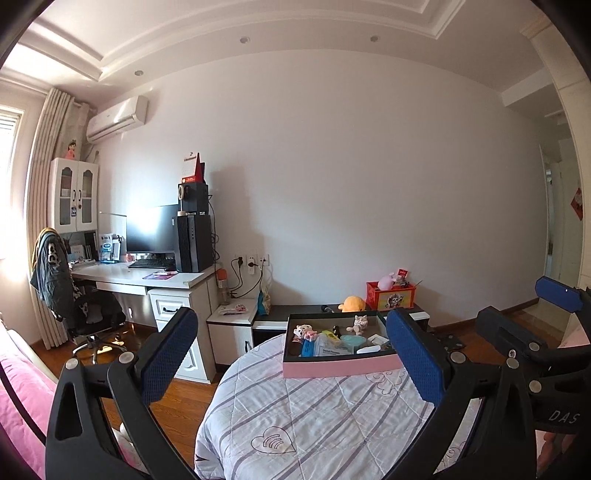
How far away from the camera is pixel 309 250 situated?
164.6cm

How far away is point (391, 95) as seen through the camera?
4.976ft

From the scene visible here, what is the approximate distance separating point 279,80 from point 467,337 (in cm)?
278.6

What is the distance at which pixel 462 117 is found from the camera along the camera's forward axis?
1481 mm

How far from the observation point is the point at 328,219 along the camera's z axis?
1.625 metres

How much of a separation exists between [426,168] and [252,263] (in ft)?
5.223

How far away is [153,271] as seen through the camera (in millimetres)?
1394

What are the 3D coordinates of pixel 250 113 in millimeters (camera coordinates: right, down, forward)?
(-320, -1036, 1588)

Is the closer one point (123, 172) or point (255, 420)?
point (255, 420)

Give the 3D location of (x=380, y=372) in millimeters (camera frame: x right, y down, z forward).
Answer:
(206, 294, 429)

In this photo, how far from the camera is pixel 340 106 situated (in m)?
1.554

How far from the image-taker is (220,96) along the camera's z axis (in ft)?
5.195

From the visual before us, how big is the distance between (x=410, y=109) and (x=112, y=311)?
2.968 m

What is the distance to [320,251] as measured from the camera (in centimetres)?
164.3

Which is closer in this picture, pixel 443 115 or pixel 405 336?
pixel 405 336

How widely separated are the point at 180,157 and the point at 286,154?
0.892 m
